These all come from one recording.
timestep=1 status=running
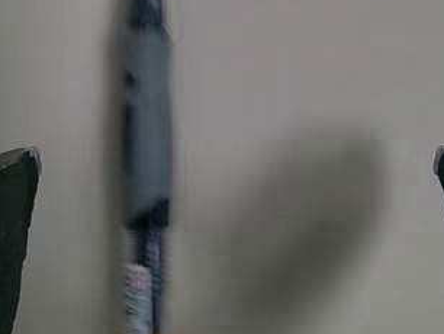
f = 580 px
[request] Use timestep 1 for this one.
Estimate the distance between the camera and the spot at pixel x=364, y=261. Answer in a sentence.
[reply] The depth of the spot at pixel x=364, y=261 is 12 centimetres.
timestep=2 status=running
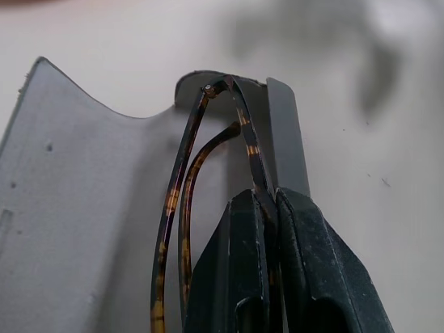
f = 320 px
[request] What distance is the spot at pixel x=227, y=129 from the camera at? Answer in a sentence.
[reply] The distance between the lens and the spot at pixel x=227, y=129 is 14 centimetres.
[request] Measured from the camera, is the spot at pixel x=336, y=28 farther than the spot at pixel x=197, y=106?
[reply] Yes
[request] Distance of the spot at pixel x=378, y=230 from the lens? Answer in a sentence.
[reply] The spot at pixel x=378, y=230 sits 14 centimetres from the camera.
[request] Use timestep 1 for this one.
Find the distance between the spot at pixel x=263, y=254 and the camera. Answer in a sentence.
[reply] The distance between the camera and the spot at pixel x=263, y=254 comes out to 12 centimetres.
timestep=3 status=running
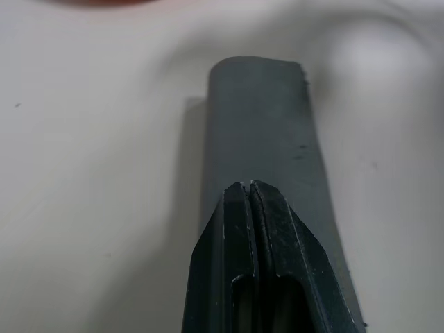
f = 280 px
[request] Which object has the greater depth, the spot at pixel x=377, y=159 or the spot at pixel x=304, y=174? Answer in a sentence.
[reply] Between the spot at pixel x=304, y=174 and the spot at pixel x=377, y=159, the one that lies farther from the camera is the spot at pixel x=377, y=159.
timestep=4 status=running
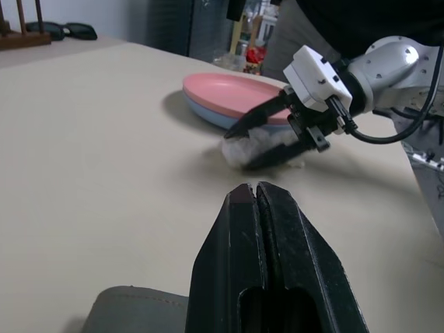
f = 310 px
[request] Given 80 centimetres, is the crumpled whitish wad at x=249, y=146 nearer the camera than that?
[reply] Yes
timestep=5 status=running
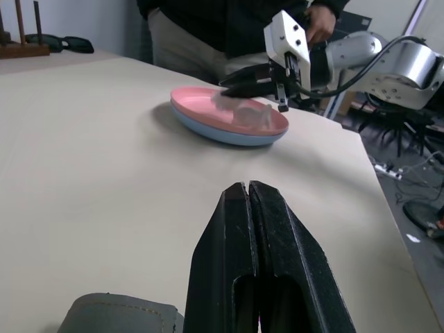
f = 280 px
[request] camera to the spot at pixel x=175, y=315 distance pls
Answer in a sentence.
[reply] Measured from the camera, the spot at pixel x=175, y=315 is 14 centimetres away.
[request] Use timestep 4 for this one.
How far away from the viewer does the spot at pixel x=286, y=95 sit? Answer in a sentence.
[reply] The distance between the camera and the spot at pixel x=286, y=95 comes out to 31 centimetres.
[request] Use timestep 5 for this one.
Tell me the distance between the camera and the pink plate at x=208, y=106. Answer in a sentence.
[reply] The distance between the camera and the pink plate at x=208, y=106 comes out to 48 centimetres.
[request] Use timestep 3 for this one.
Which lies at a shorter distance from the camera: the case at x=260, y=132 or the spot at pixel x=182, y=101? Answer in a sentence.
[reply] Comparing how far the case at x=260, y=132 and the spot at pixel x=182, y=101 are from the camera, the nearer is the case at x=260, y=132.
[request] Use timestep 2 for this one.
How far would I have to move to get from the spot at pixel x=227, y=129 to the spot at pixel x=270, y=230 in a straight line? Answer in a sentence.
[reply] A straight line from the spot at pixel x=227, y=129 to the spot at pixel x=270, y=230 would be 7 centimetres long.
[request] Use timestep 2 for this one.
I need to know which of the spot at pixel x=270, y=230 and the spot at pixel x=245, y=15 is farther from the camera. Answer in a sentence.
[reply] Given the spot at pixel x=270, y=230 and the spot at pixel x=245, y=15, the farther one from the lens is the spot at pixel x=245, y=15.
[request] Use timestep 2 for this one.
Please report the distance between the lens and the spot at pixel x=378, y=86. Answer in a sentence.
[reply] The camera depth at the spot at pixel x=378, y=86 is 19 centimetres.
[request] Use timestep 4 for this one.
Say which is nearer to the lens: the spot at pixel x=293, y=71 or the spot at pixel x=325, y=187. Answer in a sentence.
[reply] Comparing the spot at pixel x=293, y=71 and the spot at pixel x=325, y=187, the smaller distance from the camera belongs to the spot at pixel x=293, y=71.
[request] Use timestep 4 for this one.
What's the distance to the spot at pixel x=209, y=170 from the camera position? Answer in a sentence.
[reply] The camera is separated from the spot at pixel x=209, y=170 by 31 centimetres.
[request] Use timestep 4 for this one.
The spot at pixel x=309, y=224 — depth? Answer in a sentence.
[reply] From the lens, the spot at pixel x=309, y=224 is about 7 centimetres away.
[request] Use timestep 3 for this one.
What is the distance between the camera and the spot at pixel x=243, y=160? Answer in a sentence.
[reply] The depth of the spot at pixel x=243, y=160 is 11 centimetres.
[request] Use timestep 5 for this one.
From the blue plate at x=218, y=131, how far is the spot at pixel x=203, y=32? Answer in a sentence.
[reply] A straight line from the blue plate at x=218, y=131 to the spot at pixel x=203, y=32 would be 54 centimetres long.
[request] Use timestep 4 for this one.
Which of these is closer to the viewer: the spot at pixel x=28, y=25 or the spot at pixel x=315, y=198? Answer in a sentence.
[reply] Of the spot at pixel x=28, y=25 and the spot at pixel x=315, y=198, the shallower in depth is the spot at pixel x=315, y=198.
